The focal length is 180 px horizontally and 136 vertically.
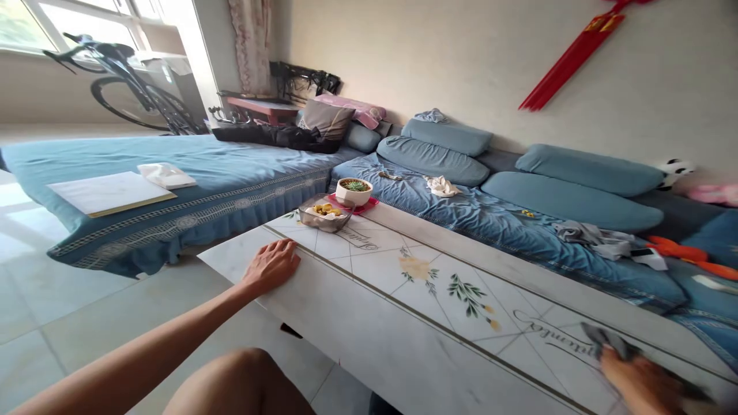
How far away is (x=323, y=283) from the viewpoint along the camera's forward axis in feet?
1.360

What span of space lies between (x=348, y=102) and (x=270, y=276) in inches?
66.50

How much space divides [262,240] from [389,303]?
1.240ft

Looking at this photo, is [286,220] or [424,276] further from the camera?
[286,220]

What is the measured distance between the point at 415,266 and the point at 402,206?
60.1 centimetres

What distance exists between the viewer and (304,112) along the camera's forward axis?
1.581 metres

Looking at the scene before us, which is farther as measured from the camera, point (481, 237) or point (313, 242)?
point (481, 237)

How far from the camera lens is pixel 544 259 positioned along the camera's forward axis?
91.1 centimetres

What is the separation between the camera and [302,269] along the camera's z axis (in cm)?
43.7

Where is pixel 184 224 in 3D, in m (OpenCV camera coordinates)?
(-0.654, 0.087, 0.668)

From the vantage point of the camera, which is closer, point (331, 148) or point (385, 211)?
point (385, 211)

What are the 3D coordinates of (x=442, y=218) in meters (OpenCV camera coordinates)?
(0.459, 0.088, 1.003)

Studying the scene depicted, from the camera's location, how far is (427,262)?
53.9cm

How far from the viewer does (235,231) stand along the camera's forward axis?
85.9 cm

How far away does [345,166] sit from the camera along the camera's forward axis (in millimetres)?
1231

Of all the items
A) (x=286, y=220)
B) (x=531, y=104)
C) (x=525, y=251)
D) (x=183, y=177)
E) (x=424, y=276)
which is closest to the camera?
(x=424, y=276)

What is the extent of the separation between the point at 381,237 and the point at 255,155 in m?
1.028

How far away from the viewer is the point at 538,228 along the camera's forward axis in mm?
1009

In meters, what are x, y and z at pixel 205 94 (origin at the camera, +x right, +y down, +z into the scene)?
(-1.391, -1.326, 1.608)

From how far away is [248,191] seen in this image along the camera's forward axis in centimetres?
81.7

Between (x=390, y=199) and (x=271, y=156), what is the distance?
811 mm

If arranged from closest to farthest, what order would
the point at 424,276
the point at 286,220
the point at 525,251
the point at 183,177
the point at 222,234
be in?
the point at 424,276
the point at 286,220
the point at 183,177
the point at 222,234
the point at 525,251

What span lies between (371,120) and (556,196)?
4.959 ft
